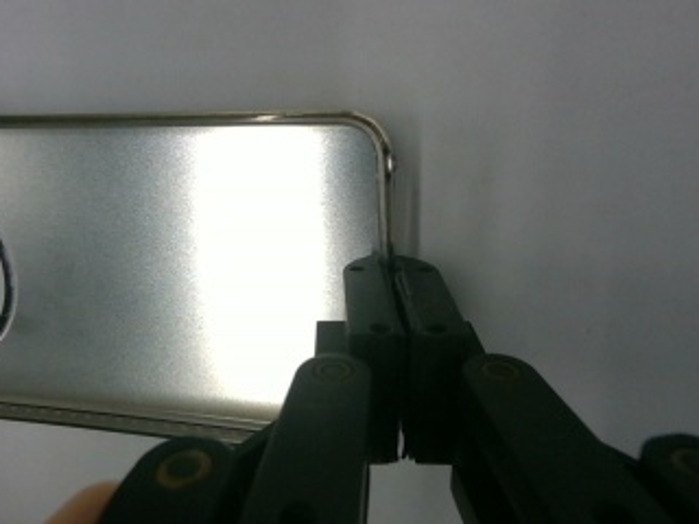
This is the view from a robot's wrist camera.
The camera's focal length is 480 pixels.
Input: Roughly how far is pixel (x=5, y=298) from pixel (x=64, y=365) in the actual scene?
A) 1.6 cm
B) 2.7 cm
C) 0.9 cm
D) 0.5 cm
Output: B
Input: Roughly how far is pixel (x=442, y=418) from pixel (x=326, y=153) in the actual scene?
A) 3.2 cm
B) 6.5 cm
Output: B
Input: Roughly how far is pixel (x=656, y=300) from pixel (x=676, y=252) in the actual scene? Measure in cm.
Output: 1.1 cm.
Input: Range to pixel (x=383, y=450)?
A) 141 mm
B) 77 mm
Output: B
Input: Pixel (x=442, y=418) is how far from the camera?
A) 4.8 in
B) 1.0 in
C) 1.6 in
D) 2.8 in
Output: D
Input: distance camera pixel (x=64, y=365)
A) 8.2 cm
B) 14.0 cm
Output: B
